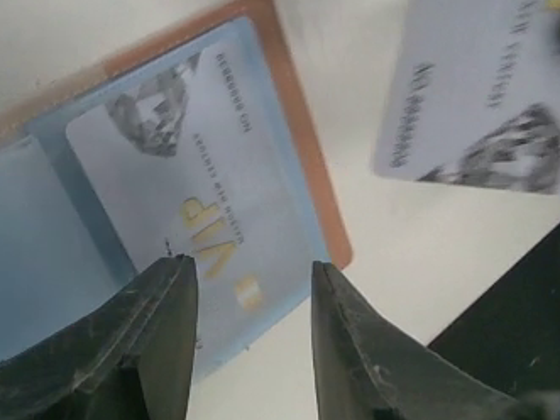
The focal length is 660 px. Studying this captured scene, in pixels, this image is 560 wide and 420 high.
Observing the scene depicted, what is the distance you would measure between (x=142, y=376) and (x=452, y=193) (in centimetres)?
22.0

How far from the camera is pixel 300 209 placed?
0.22 m

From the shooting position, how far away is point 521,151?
0.465ft

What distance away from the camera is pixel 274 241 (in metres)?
0.22

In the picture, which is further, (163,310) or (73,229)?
(73,229)

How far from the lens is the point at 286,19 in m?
0.21

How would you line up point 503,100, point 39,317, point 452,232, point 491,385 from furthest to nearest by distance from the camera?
point 491,385 → point 452,232 → point 39,317 → point 503,100

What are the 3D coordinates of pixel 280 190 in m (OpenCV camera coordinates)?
(0.000, -0.006, 0.214)

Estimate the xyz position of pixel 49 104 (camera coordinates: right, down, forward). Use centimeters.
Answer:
(-5.9, -2.7, 16.9)

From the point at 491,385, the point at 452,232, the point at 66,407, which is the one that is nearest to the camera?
the point at 66,407

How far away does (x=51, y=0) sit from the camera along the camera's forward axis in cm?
16.4

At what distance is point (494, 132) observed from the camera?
0.14 m

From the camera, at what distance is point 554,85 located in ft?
0.43

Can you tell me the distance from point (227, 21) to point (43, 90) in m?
0.06

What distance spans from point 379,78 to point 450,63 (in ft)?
0.37

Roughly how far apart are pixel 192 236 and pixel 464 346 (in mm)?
171

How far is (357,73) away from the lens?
0.23 metres

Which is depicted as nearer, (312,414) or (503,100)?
(503,100)

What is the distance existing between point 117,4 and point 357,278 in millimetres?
136

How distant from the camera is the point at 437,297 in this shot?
0.957 ft

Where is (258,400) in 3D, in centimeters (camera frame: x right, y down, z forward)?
(-0.8, 6.8, 23.7)

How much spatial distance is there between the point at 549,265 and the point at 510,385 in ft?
0.21

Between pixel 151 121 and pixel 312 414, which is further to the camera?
pixel 312 414
